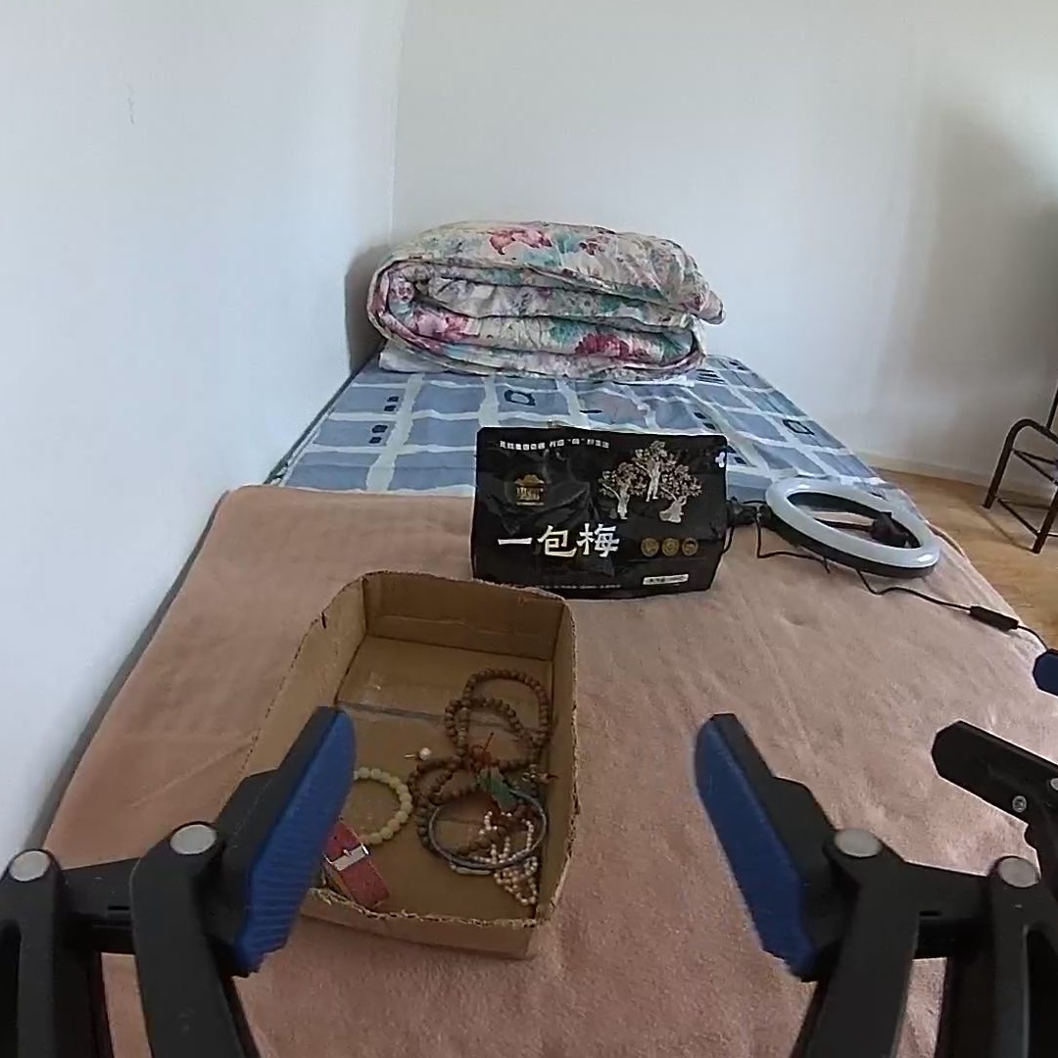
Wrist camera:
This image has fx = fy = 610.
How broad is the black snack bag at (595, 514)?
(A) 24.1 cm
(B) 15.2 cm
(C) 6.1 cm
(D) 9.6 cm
B
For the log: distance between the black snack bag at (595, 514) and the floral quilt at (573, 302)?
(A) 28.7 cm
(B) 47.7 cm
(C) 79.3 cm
C
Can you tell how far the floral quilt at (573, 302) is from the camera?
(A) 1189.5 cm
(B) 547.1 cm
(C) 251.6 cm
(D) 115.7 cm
D
